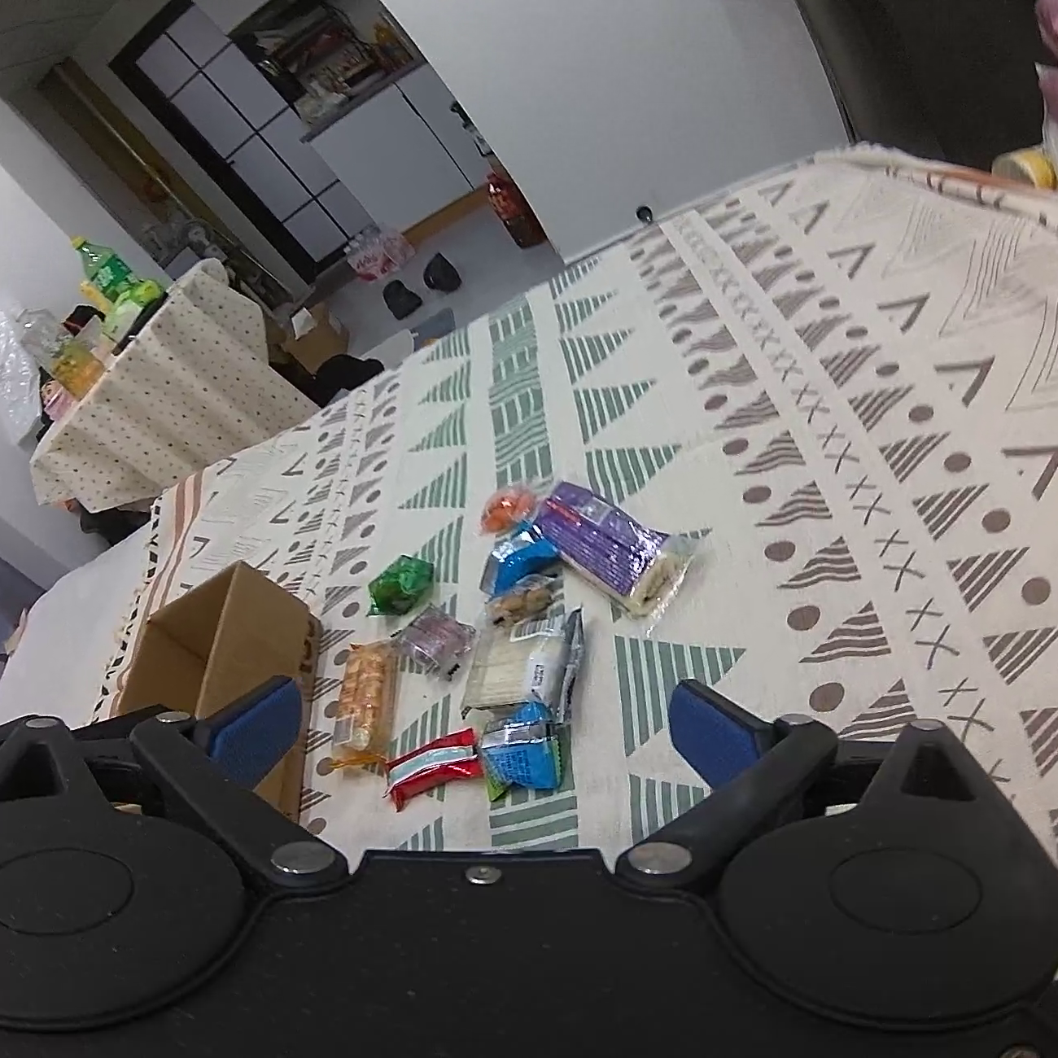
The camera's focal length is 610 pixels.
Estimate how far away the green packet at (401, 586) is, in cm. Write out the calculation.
Physical size ≈ 4.5 cm
Edge pixels: (401, 556), (401, 615)
Size in the image = 615 - 556 = 59 px
Depth = focal length * physical size / size in the image = 610 * 4.5 / 59 = 46.5 cm
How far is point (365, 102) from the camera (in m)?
2.107
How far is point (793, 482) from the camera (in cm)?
32.7
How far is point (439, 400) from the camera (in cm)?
63.8
